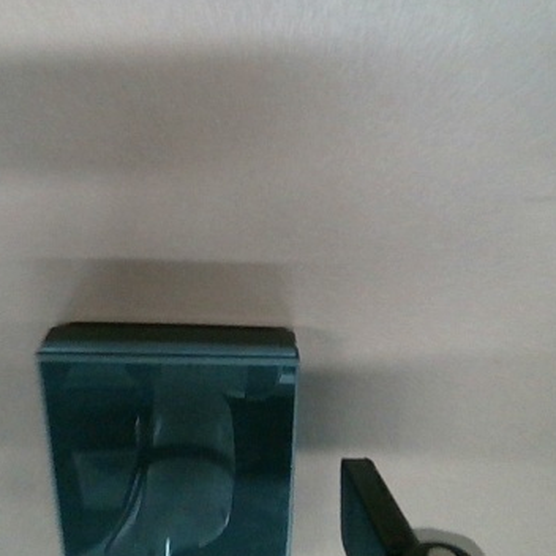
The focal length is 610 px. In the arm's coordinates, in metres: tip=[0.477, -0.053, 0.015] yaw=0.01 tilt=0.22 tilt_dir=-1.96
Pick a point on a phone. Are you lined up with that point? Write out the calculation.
Phone: pixel (169, 454)
Where the gripper would land: (165, 449)
Offset right in the picture ≈ 0.001 m
Offset up in the picture ≈ -0.001 m
Picture right, in the arm's axes = (cos(yaw), sin(yaw)) = (cos(0.01), sin(0.01)) = (1.000, 0.010)
Picture up, in the arm's axes = (-sin(yaw), cos(yaw)) = (-0.010, 1.000)
Move = offset right · picture right + offset up · picture up = 0.001 · (1.000, 0.010) + (-0.001) · (-0.010, 1.000) = (0.001, -0.001) m
Goal = tip + move = (0.477, -0.053) + (0.001, -0.001) = (0.478, -0.054) m
Distance to move = √(0.001² + (-0.001)²) = 0.001 m
Lined up (within 0.02 m)? 0.001 < 0.02, so yes
